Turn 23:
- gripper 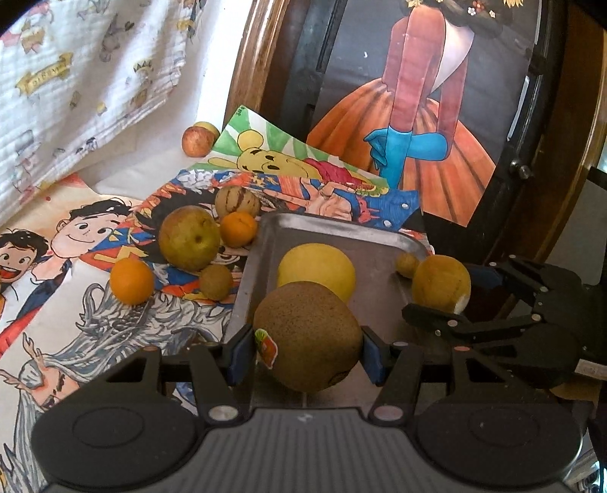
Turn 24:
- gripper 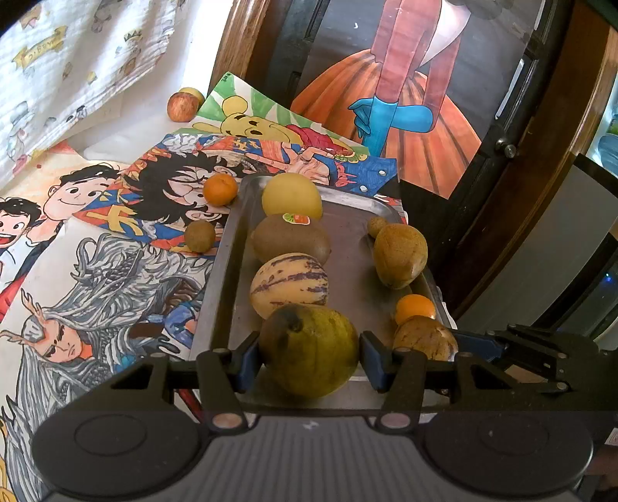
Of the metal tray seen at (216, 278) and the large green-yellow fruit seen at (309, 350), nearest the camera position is the large green-yellow fruit.
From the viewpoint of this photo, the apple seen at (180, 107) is 0.424 m away.
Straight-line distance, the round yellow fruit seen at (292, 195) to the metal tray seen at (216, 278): 0.116 m.
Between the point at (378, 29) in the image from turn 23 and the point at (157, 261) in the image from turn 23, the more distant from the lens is the point at (378, 29) in the image from turn 23.
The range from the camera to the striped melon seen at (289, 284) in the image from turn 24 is 0.173 m.
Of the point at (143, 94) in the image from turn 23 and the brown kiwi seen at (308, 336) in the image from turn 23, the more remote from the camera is the point at (143, 94) in the image from turn 23.
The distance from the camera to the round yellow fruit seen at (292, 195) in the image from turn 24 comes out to 0.269 m.
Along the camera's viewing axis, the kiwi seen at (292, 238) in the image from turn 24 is 0.208 m out.
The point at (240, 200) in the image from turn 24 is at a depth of 0.287 m.
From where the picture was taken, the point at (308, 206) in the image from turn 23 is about 0.375 m away.
